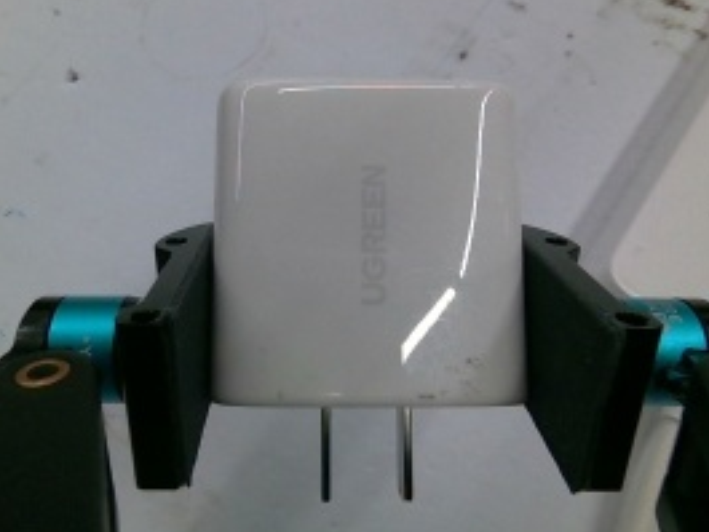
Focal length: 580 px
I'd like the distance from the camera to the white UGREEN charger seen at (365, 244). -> Depth: 9.4 centimetres.
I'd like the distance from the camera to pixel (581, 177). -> Depth: 20.9 centimetres.
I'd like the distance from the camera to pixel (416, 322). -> Depth: 9.4 centimetres.
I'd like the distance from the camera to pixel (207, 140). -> Depth: 21.0 centimetres.
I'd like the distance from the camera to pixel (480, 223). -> Depth: 9.6 centimetres.
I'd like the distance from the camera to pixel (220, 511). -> Depth: 17.2 centimetres.
